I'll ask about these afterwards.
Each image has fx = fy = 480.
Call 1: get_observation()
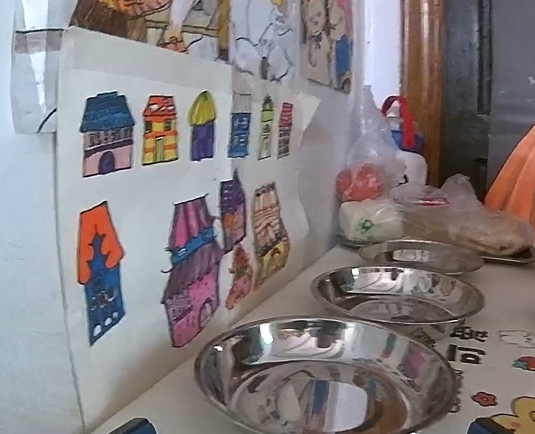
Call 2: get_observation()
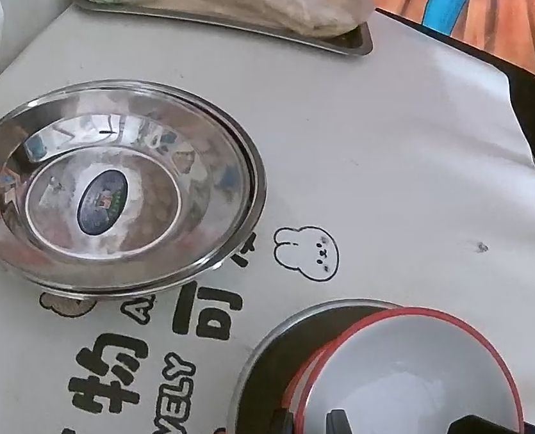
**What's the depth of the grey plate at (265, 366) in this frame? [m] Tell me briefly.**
About 0.169 m from the camera.

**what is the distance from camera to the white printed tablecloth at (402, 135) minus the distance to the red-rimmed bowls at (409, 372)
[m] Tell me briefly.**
Estimated 0.228 m.

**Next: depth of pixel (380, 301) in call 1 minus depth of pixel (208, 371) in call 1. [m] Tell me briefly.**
0.180 m behind.

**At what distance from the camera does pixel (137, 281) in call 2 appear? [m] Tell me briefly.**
0.203 m.

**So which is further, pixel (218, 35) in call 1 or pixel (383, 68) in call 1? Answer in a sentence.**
My answer is pixel (383, 68) in call 1.

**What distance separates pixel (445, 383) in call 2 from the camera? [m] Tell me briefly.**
Somewhere near 0.167 m.

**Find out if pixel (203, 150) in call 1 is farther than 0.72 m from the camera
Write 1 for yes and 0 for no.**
0

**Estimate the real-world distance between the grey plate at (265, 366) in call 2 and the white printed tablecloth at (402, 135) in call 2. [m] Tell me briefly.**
Looks like 0.284 m.

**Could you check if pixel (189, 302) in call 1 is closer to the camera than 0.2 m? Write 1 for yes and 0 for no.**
0

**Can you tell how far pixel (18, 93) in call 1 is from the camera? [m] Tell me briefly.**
0.211 m, roughly.

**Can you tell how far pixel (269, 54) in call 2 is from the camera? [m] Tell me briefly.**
About 0.429 m.

